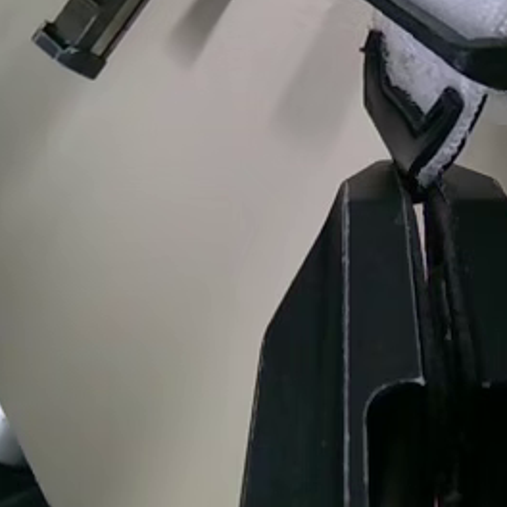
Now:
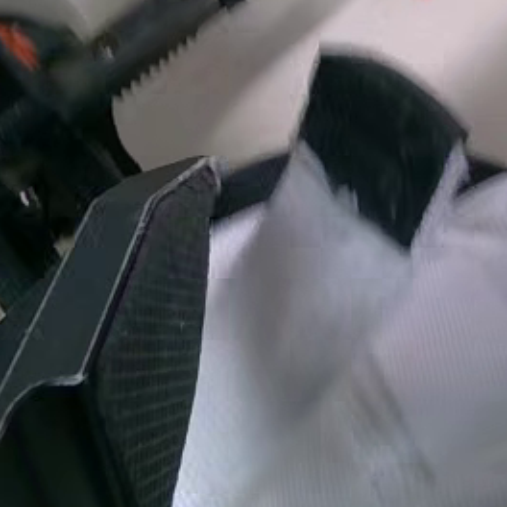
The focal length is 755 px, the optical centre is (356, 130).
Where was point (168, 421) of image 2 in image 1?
on the gripper
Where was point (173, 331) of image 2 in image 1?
on the gripper
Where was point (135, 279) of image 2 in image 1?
on the gripper
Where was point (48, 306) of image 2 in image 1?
on the gripper
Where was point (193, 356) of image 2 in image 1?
on the gripper
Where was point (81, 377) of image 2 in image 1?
on the gripper
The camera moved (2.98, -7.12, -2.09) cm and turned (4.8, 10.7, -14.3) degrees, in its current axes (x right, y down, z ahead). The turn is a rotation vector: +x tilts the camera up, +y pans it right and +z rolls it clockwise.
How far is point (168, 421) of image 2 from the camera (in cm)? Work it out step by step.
Same point in image 1: it moves with the camera, so can't triangulate
Depth by eye: about 7.7 cm
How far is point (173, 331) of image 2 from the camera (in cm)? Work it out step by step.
Same point in image 1: it moves with the camera, so can't triangulate
Depth by eye: about 8.1 cm
